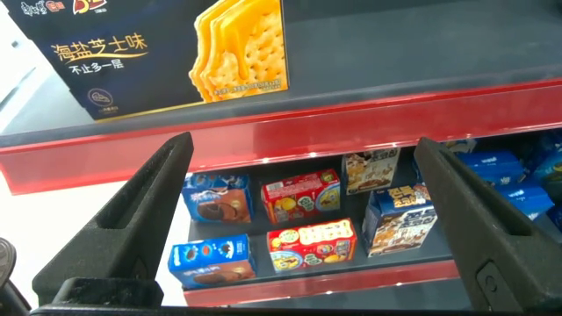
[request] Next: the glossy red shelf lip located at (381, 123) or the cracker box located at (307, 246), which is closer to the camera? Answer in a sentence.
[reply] Depth-wise, of the glossy red shelf lip located at (381, 123) and the cracker box located at (307, 246), the nearer is the glossy red shelf lip.
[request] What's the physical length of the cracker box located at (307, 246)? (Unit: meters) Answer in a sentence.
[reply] The span of the cracker box located at (307, 246) along its longest direction is 0.140 m.
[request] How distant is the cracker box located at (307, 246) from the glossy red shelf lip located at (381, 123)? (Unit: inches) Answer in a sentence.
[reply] The straight-line distance between the glossy red shelf lip located at (381, 123) and the cracker box located at (307, 246) is 11.3 in.
